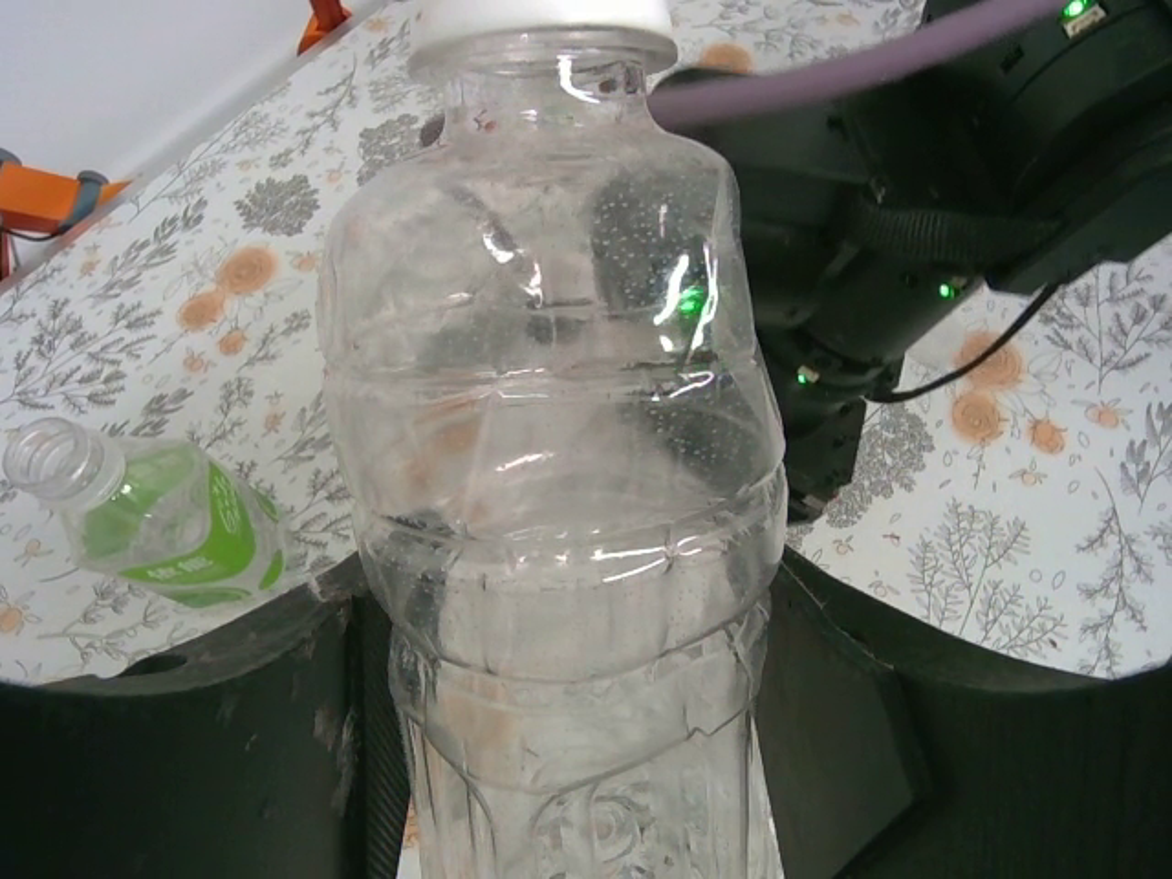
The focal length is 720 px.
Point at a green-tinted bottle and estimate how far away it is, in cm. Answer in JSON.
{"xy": [156, 522], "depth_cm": 29.7}
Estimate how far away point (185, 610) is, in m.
0.396
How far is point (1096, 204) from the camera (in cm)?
17.1
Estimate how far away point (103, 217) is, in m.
0.537
